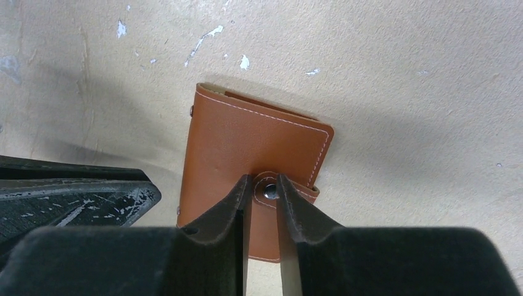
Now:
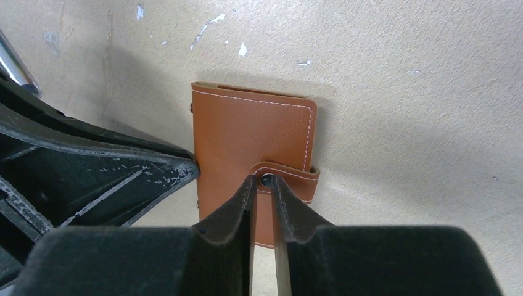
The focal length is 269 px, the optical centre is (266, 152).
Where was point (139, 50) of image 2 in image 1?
[123, 70]
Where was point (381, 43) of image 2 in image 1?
[389, 47]
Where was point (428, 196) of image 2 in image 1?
[439, 188]
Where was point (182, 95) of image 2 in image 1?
[178, 115]
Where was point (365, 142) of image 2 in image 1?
[377, 145]
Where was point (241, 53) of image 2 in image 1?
[243, 66]
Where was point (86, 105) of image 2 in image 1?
[62, 136]
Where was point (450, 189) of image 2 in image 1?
[459, 179]
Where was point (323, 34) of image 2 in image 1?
[330, 41]
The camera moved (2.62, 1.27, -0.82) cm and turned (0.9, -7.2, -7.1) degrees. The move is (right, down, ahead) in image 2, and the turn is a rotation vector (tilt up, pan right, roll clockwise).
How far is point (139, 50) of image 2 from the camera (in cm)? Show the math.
In image 1: (123, 70)
Lens distortion: small
Without the rotation = (123, 70) rotated by (-0.9, 7.2, 7.1) degrees = (174, 65)
Parallax in x = 174 - 139 = 35 px
Pixels from centre = 174 - 266 = -92 px
Depth = (focal length * move right - pixels from centre * move ahead) / parallax = (269 * 2.62 - (-92) * (-0.82)) / 35 = (704.78 - 75.44) / 35 = 629.34 / 35 = 18.0 cm
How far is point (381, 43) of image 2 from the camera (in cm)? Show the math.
In image 1: (389, 47)
Lens distortion: small
Without the rotation = (389, 47) rotated by (-0.9, 7.2, 7.1) degrees = (445, 64)
Parallax in x = 445 - 381 = 64 px
Pixels from centre = 445 - 266 = 179 px
Depth = (focal length * move right - pixels from centre * move ahead) / parallax = (269 * 2.62 - 179 * (-0.82)) / 64 = (704.78 - (-146.78)) / 64 = 851.56 / 64 = 13.3 cm
